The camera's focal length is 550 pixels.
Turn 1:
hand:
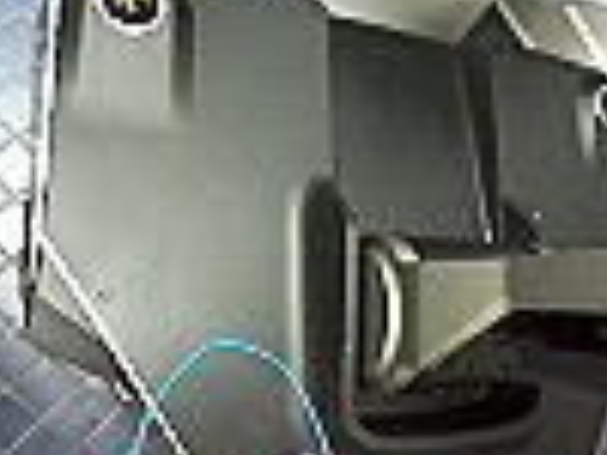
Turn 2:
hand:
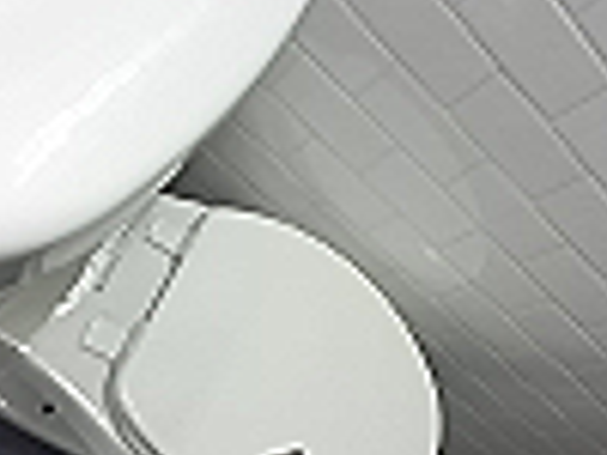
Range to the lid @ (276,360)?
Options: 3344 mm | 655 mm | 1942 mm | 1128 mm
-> 655 mm
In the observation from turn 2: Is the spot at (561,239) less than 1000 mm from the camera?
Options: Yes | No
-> Yes
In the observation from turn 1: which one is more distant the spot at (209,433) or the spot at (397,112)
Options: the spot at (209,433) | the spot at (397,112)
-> the spot at (397,112)
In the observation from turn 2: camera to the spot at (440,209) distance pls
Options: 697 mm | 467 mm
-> 697 mm
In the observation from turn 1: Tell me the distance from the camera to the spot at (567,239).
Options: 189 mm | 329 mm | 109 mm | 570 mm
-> 570 mm
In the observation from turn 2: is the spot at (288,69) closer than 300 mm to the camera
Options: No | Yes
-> No
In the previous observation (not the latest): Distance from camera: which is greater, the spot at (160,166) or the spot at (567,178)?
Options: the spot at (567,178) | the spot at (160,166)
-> the spot at (567,178)
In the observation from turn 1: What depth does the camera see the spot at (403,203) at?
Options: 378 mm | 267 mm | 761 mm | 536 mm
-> 536 mm
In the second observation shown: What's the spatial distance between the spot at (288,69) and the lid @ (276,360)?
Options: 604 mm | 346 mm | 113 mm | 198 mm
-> 346 mm
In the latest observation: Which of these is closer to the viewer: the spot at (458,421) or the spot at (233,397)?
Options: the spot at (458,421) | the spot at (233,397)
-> the spot at (233,397)
